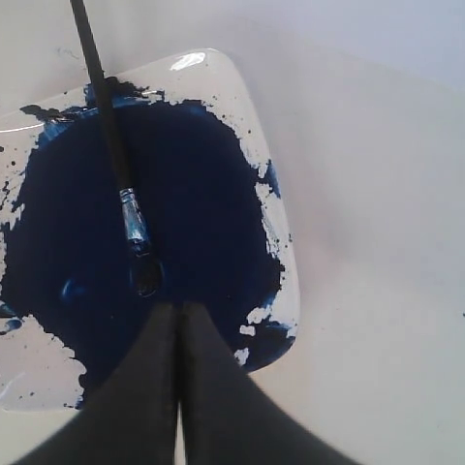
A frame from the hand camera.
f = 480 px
Q1. How far is the brush seen at (145,268) in front of your fingers, counting only the direction they point (inches)? Number only.
A1. 8

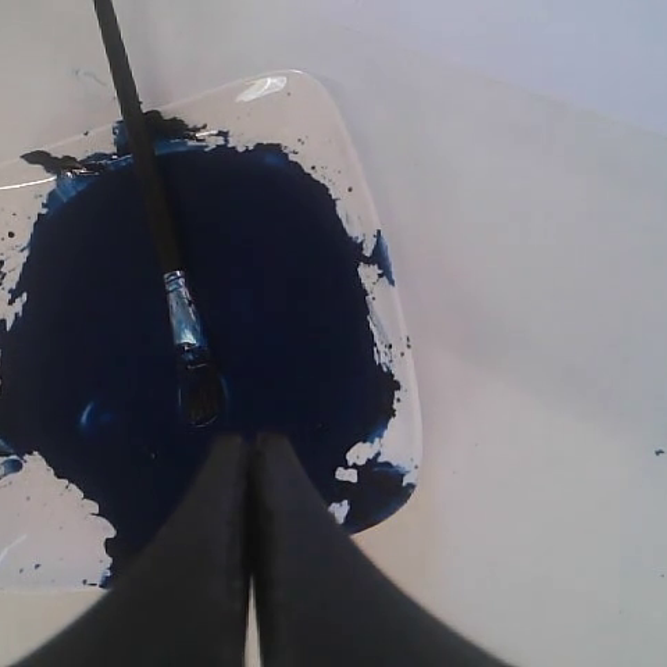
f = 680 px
Q2. How far is the brush seen at (203,399) in front of your fingers, counting only the direction they point (inches)? Number only.
A2. 8

